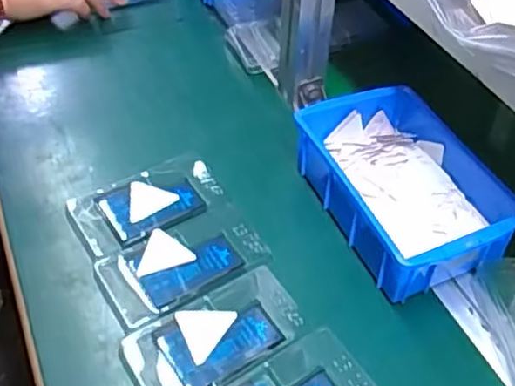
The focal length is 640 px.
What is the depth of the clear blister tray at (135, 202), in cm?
57.5
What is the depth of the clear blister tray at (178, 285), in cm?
53.4
